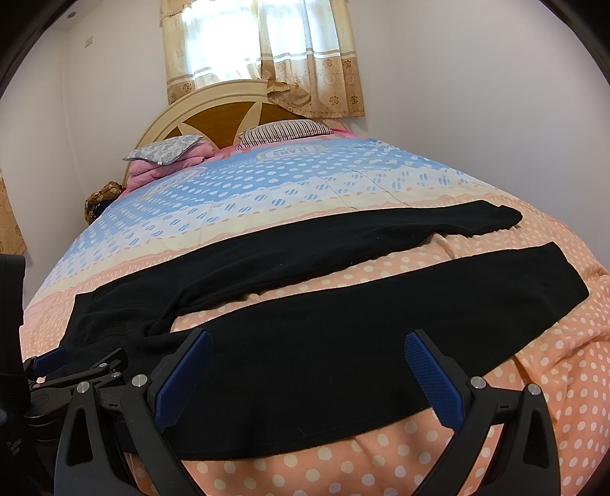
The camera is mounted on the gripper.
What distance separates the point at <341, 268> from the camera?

267 millimeters

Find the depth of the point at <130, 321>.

222 millimeters

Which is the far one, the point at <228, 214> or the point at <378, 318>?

the point at <228, 214>

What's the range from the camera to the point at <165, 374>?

66 millimeters

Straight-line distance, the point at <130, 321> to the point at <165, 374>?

230 millimeters

